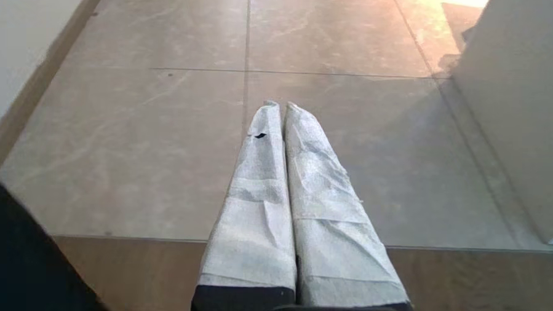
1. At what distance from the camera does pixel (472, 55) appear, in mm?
~1213mm
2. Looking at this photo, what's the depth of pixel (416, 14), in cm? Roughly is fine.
~161cm
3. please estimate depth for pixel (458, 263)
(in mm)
~876mm
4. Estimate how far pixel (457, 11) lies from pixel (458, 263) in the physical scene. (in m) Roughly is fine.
~1.17m
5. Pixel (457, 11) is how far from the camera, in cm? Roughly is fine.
~164cm
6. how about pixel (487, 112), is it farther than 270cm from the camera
No
